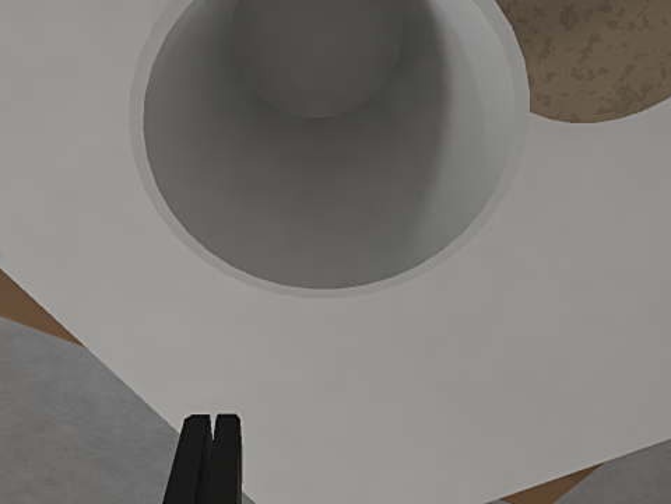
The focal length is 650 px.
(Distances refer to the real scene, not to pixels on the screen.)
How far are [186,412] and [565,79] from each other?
0.22 m

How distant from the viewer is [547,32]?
0.686 ft

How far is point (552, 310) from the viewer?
0.919 feet

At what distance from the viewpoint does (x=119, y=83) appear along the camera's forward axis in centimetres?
21.3

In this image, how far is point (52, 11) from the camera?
199mm

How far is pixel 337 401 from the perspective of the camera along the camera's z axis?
1.001ft

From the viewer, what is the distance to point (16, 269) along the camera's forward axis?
9.96 inches

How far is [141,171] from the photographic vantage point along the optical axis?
141 mm

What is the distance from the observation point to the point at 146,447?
127.4 cm

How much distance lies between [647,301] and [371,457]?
0.489 ft

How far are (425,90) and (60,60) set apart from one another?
11.9 cm

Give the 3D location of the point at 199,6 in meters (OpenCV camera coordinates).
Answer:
(-0.029, -0.053, 0.137)

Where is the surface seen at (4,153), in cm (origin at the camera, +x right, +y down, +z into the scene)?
(-11.8, -3.5, 22.5)

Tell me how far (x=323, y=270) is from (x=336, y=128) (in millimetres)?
66

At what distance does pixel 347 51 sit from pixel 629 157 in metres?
0.11

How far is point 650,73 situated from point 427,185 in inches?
3.94

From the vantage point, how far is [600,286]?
10.80 inches

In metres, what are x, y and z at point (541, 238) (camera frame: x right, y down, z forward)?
(0.081, -0.005, 0.259)
